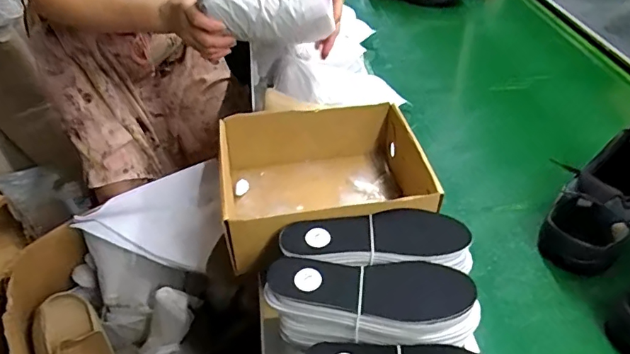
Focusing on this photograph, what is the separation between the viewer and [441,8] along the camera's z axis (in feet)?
4.53

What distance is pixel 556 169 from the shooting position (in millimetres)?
825

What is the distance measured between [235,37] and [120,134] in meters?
0.49

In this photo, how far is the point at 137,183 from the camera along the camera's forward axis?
3.814 feet

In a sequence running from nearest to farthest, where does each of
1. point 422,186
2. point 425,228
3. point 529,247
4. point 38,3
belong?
point 425,228 → point 422,186 → point 529,247 → point 38,3

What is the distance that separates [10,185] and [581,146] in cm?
133.9

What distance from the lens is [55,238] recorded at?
1021mm

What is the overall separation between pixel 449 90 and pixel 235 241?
68.8 centimetres

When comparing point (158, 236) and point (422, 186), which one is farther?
point (158, 236)

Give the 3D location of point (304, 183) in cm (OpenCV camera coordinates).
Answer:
(-1.7, 0.9, 74.3)

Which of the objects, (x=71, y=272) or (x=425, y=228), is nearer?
(x=425, y=228)

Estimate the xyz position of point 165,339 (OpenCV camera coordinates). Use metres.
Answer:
(-0.274, 0.297, 0.886)

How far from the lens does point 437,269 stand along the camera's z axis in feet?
1.69

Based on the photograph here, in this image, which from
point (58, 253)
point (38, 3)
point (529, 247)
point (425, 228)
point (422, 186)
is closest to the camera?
point (425, 228)

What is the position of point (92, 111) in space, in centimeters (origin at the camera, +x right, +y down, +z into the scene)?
(-50.2, -14.8, 109.4)

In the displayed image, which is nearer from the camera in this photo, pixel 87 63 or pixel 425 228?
pixel 425 228

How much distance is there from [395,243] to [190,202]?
0.68m

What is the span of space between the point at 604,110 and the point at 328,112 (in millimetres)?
582

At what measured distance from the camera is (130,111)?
3.706ft

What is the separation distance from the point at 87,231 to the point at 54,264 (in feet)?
0.47

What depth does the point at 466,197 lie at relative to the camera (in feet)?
2.52

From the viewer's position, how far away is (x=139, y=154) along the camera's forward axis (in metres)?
1.17

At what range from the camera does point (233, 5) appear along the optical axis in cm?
70.6
